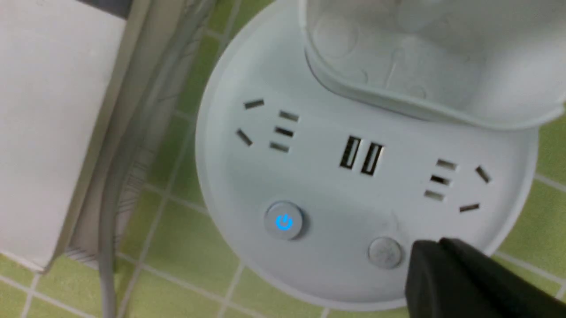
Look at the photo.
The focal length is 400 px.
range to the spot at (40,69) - 15cm
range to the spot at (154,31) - 17cm
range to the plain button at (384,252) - 16cm
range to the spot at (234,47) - 15cm
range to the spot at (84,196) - 17cm
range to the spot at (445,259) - 10cm
